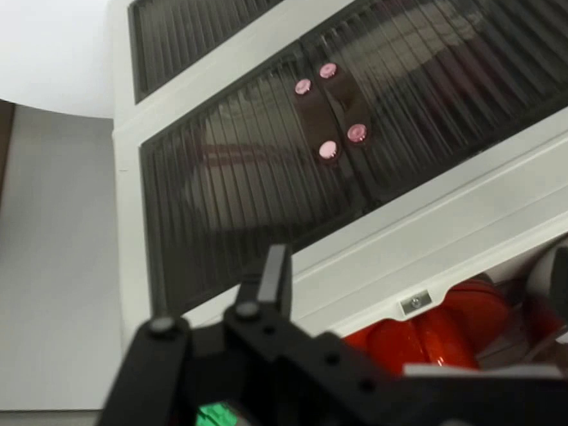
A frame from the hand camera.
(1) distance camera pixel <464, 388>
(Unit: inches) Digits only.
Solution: 3.5
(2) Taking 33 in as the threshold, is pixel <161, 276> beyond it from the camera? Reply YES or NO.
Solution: NO.
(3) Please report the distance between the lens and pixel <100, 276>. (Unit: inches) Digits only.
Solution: 40.7
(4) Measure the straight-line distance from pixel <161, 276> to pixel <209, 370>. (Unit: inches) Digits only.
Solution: 11.7
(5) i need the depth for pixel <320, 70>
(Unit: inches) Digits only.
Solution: 16.0
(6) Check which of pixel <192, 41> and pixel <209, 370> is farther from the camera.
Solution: pixel <192, 41>
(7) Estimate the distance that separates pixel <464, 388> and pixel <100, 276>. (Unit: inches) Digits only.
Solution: 40.8
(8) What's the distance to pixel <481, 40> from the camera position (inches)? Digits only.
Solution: 13.0
